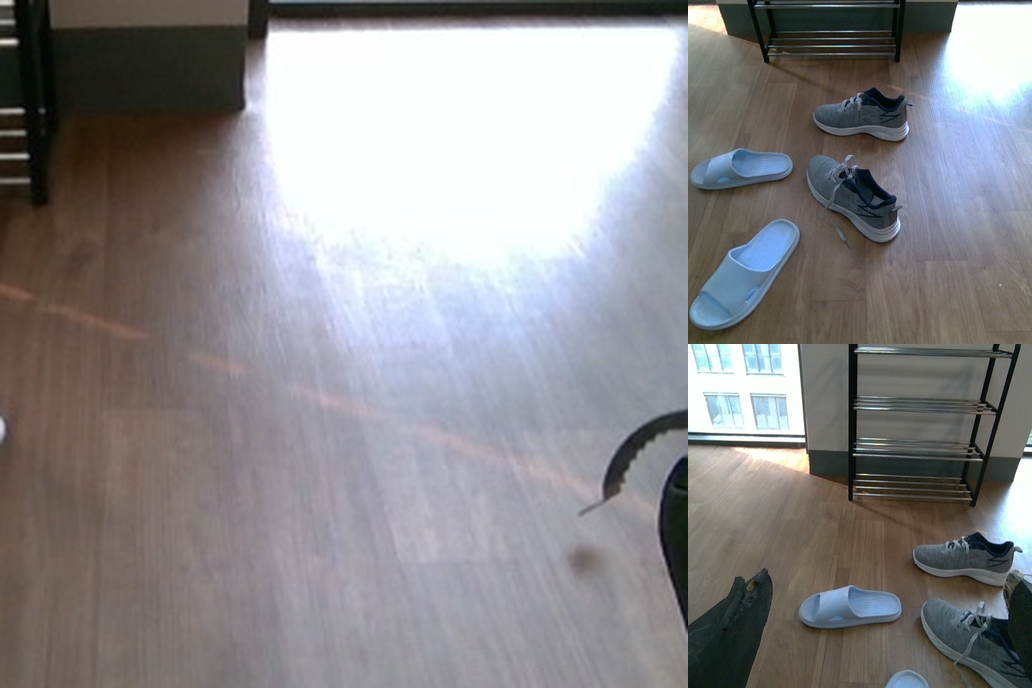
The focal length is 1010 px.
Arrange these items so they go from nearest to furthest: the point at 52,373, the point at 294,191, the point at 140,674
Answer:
the point at 140,674 < the point at 52,373 < the point at 294,191

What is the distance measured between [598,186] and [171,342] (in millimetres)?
562

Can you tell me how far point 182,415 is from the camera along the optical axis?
848 millimetres

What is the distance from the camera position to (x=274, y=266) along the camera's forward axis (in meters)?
1.032

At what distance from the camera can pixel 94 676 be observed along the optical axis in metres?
0.655

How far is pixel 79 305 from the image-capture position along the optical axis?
955mm

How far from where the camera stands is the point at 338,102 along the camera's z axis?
53.42 inches

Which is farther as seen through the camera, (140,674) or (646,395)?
(646,395)

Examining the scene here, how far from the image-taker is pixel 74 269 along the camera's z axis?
3.299 feet

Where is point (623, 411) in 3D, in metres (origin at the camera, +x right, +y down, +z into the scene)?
(0.230, 0.054, 0.910)

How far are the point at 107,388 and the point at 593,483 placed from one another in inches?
15.79

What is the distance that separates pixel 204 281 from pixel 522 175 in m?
0.431

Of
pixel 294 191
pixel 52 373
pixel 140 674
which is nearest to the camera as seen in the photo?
pixel 140 674

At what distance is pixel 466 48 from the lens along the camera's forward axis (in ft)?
5.001

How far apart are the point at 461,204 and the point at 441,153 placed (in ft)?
0.394

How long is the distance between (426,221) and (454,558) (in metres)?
0.458

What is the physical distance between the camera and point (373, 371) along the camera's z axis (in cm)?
91.9

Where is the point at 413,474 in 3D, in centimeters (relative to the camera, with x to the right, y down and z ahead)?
(5.1, 10.1, 82.6)

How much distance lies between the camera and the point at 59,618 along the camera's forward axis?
0.684 metres

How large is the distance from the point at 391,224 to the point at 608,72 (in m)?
0.547

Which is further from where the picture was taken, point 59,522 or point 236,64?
point 236,64

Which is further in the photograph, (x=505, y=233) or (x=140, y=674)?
(x=505, y=233)

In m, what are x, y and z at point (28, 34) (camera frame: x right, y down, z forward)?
(-0.340, -0.338, 1.039)
